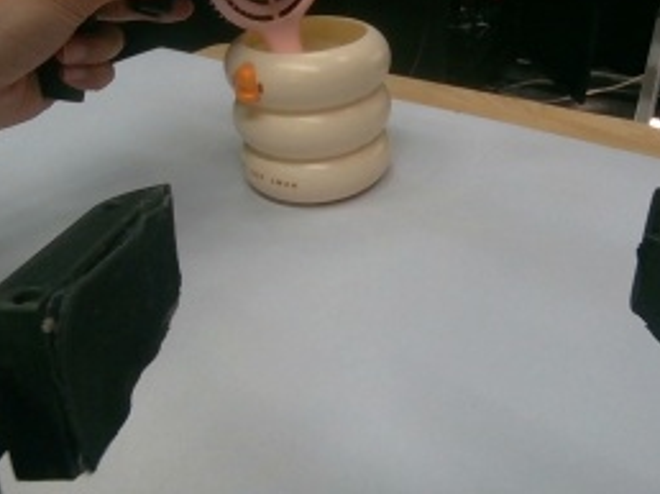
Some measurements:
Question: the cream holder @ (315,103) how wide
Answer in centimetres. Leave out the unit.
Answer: 9.6

